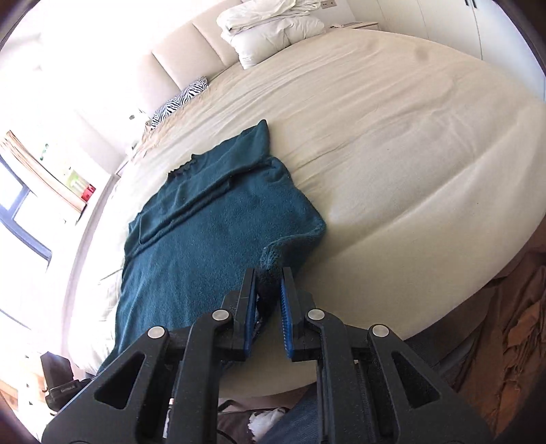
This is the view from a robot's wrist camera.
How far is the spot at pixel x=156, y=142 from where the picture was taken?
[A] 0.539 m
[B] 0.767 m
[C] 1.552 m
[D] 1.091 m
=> D
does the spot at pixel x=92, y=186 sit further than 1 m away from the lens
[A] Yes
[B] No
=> A
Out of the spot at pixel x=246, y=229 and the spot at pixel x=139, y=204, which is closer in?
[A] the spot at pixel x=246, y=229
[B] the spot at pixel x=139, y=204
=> A
